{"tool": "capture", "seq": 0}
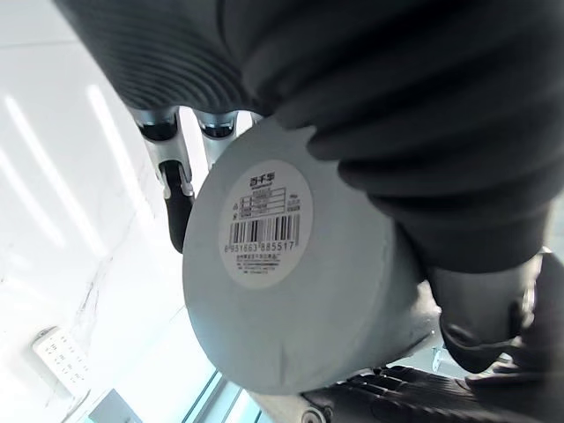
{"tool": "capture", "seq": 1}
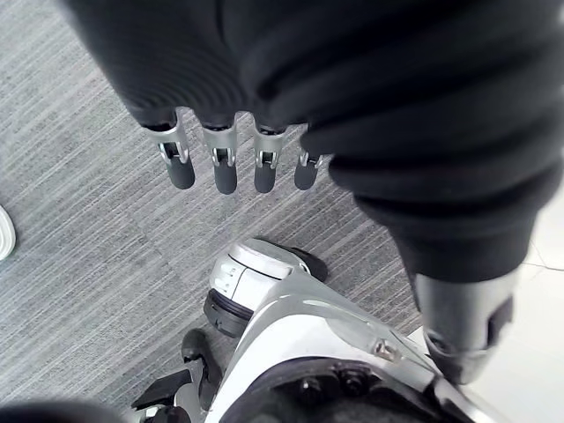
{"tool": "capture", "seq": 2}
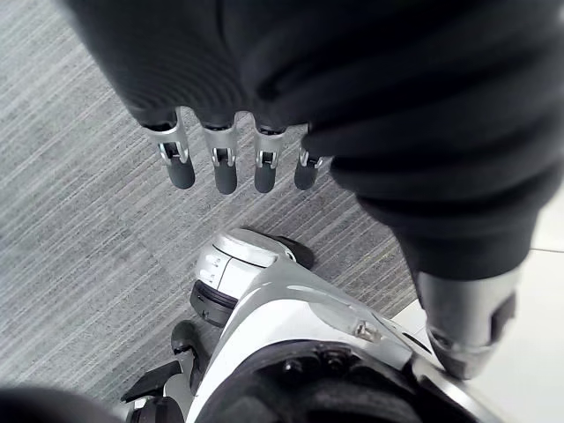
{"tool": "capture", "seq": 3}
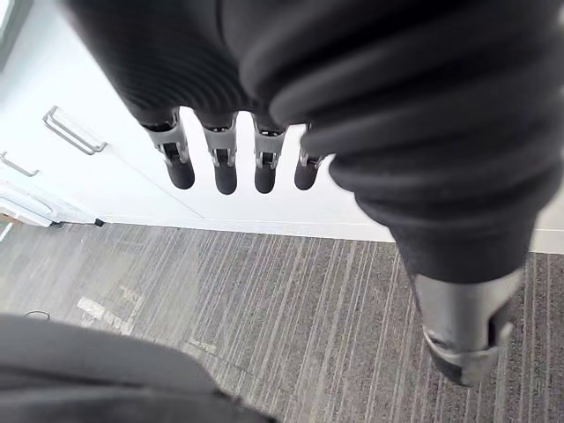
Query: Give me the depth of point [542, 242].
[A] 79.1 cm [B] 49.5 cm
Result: [B] 49.5 cm
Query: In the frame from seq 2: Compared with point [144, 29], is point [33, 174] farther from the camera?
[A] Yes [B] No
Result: [A] Yes
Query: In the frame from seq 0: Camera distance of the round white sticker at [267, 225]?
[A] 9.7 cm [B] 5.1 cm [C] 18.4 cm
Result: [A] 9.7 cm
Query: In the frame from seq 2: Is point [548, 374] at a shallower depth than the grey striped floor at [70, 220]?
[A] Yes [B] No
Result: [A] Yes
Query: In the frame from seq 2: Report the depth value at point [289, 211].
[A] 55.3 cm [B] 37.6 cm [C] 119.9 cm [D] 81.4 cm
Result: [A] 55.3 cm
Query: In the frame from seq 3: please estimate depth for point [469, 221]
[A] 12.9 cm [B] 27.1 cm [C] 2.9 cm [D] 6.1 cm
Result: [D] 6.1 cm
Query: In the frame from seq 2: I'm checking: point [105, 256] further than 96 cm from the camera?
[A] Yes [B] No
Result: [B] No
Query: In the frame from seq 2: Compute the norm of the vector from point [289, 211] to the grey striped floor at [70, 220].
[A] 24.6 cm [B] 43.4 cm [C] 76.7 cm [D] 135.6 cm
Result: [B] 43.4 cm
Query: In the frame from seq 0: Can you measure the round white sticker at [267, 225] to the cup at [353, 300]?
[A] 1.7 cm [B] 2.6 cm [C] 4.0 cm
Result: [C] 4.0 cm
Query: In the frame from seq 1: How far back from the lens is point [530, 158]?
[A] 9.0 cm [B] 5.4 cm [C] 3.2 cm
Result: [B] 5.4 cm
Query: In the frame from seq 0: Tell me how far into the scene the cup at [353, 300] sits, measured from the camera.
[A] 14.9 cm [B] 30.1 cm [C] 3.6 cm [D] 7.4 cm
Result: [D] 7.4 cm
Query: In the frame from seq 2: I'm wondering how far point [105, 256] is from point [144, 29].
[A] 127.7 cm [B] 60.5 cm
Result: [B] 60.5 cm
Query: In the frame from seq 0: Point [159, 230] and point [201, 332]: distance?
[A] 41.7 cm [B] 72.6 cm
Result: [B] 72.6 cm
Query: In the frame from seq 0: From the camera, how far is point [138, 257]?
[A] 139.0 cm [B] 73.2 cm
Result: [B] 73.2 cm
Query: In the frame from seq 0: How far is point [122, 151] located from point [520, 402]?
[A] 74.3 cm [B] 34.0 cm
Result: [A] 74.3 cm
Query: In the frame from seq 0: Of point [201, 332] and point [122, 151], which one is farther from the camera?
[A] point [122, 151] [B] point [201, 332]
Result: [A] point [122, 151]
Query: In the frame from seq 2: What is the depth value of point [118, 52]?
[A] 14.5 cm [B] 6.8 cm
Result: [B] 6.8 cm
